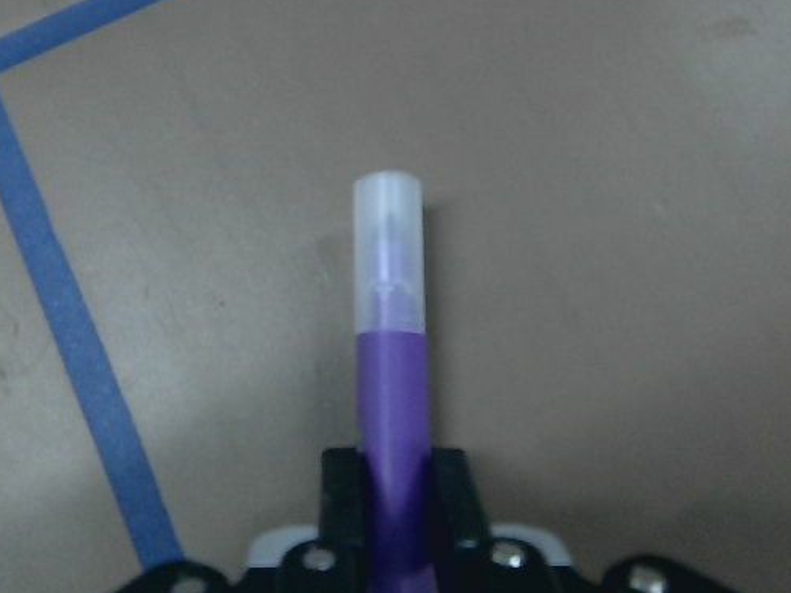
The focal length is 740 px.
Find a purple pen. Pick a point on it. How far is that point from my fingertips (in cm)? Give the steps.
Where the fingertips would meet: at (400, 486), depth ≈ 16.0 cm
Purple pen: at (388, 198), depth ≈ 16.9 cm
Forward = object depth - fingertip depth = 16.9 - 16.0 = 0.9 cm
Right of the fingertips ≈ -0.2 cm
Down from the fingertips ≈ -6.3 cm
Straight-line distance = sqrt(forward^2 + right^2 + down^2) = sqrt(0.9^2 + (-0.2)^2 + (-6.3)^2) = 6.4 cm
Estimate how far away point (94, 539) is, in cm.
17.1
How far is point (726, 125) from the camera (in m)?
0.189
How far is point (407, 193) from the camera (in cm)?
17.1
